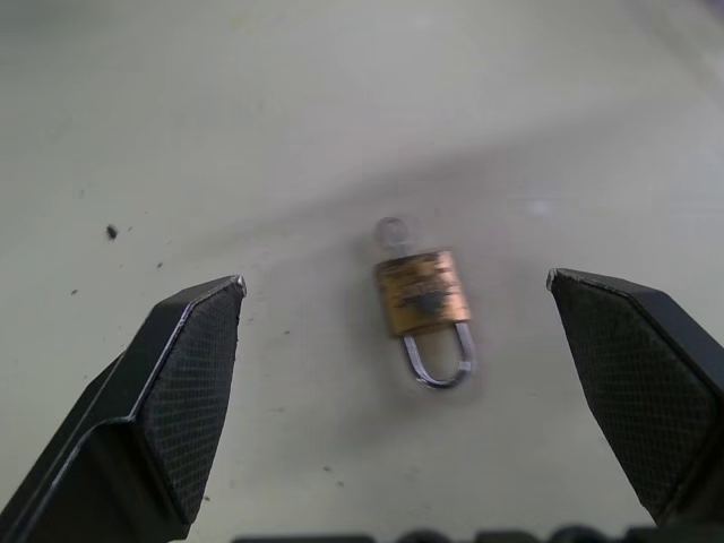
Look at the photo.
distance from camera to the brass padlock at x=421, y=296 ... 11.5 cm.
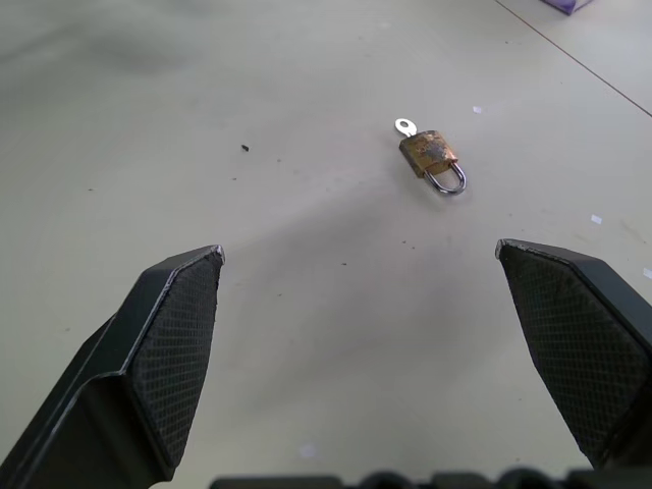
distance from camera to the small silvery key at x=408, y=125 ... 21.1 cm.
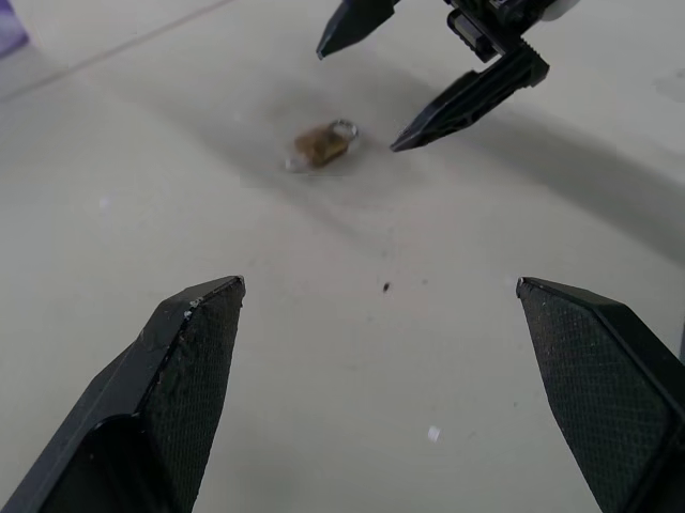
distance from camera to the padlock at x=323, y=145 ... 24.1 cm.
